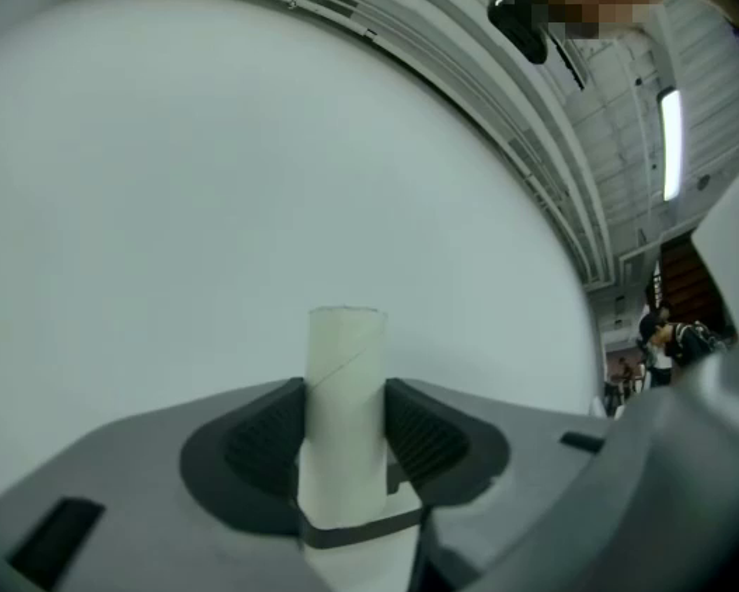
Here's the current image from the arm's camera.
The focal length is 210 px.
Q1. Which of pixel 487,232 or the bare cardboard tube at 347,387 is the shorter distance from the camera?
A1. the bare cardboard tube at 347,387

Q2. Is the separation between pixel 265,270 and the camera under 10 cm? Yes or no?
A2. no

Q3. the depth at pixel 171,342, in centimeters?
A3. roughly 15.7 cm

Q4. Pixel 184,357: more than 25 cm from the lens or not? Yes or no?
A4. no

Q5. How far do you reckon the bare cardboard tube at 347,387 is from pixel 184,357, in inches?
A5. roughly 7.0 in

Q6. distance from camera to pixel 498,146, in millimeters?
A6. roughly 1243 mm

